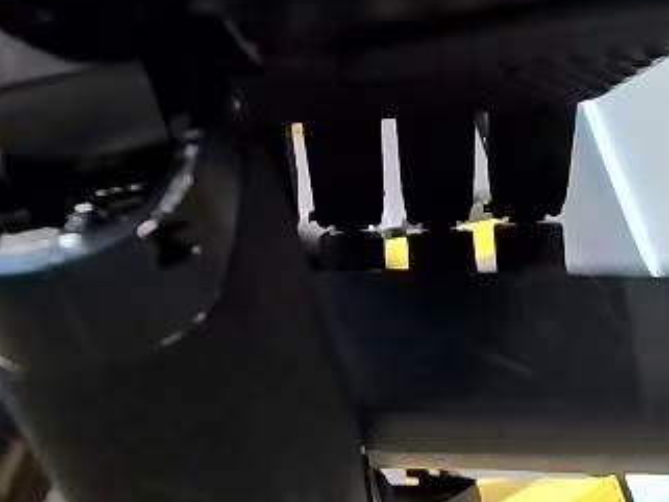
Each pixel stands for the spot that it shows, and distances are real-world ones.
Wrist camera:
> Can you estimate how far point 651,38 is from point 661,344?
~1.8 in.
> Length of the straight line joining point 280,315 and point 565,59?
~1.5 in.
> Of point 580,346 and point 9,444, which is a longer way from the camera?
Point 9,444.
